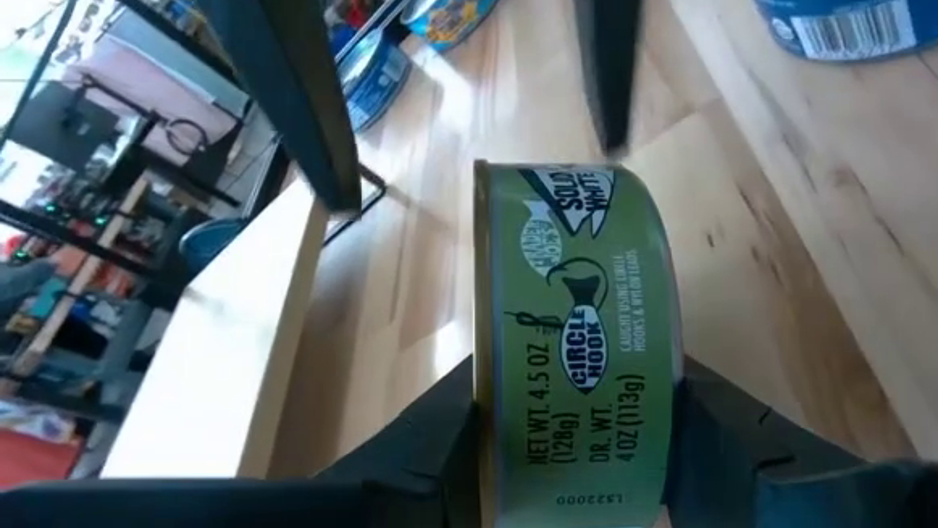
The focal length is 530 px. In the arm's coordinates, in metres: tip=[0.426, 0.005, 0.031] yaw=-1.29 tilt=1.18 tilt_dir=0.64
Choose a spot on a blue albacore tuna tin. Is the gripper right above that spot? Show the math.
Blue albacore tuna tin: at (830, 23)
Spot straight below the gripper: (671, 440)
Offset right in the picture ~ 0.079 m
Offset up in the picture ~ 0.089 m
Picture right, in the arm's axes = (cos(yaw), sin(yaw)) = (cos(-1.29), sin(-1.29)) = (0.277, -0.961)
Picture up, in the arm's axes = (-sin(yaw), cos(yaw)) = (0.961, 0.277)
Move = offset right * picture right + offset up * picture up = 0.079 * (0.277, -0.961) + 0.089 * (0.961, 0.277) = (0.107, -0.051) m
New position = tip + move = (0.426, 0.005) + (0.107, -0.051) = (0.533, -0.046) m
Length of the move = sqrt(0.107**2 + (-0.051)**2) = 0.119 m
Lined up (within 0.02 m)? 0.119 >= 0.02, so no
